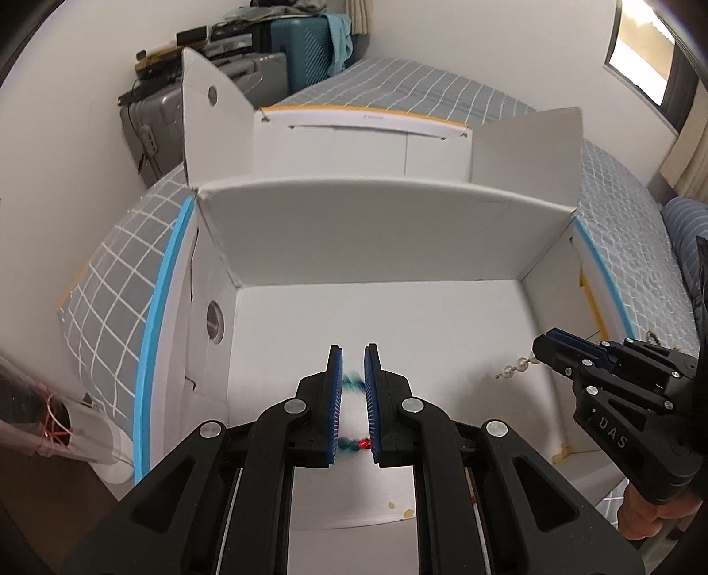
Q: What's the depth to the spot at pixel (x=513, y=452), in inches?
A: 2.0 inches.
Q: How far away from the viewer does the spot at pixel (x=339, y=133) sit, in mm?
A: 344 millimeters.
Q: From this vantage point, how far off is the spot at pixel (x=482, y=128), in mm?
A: 339 millimeters.
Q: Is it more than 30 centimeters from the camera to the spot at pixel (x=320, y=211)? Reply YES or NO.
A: NO.
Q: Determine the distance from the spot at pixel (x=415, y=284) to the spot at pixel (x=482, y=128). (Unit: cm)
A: 29.6 centimeters.
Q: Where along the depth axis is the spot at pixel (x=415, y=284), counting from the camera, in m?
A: 0.271 meters.
